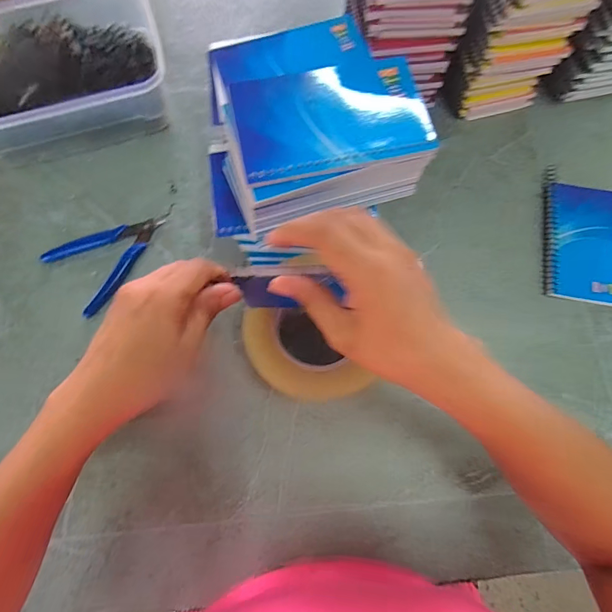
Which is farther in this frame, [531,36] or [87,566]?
[531,36]

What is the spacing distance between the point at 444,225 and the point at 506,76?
0.180m

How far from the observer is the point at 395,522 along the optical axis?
337 millimetres

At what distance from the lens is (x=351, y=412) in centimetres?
35.5

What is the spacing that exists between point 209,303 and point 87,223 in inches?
10.42

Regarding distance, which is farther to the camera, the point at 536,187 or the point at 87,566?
the point at 536,187

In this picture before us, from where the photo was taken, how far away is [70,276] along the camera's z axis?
0.400 m

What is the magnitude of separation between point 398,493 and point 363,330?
21.8cm

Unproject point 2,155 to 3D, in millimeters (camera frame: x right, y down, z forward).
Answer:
(-333, -166, 418)

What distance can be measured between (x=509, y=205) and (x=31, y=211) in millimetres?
531

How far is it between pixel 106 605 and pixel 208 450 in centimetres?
14.7

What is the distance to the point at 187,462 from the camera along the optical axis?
35.0cm

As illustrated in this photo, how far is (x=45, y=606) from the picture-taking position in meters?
0.319

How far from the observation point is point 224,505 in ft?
1.112

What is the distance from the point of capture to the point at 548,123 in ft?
1.498

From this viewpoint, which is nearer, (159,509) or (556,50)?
(159,509)

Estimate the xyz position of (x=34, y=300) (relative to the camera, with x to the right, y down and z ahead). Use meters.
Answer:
(-0.280, -0.006, 0.393)

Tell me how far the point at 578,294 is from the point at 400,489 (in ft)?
0.870

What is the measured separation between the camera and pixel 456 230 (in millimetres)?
412

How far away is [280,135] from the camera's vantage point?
25.7cm

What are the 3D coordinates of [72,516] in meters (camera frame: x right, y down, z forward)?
(-0.206, 0.187, 0.337)
